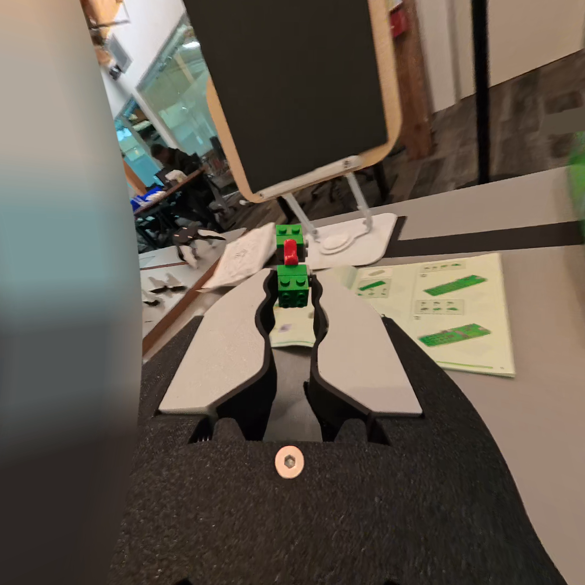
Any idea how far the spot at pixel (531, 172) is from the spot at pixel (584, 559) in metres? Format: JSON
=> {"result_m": 1.92}
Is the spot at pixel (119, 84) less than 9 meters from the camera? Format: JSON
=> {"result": true}
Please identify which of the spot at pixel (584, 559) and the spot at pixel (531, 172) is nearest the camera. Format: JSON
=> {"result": "spot at pixel (584, 559)"}
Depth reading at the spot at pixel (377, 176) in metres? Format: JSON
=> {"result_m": 1.92}
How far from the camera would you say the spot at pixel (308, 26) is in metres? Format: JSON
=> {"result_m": 0.33}
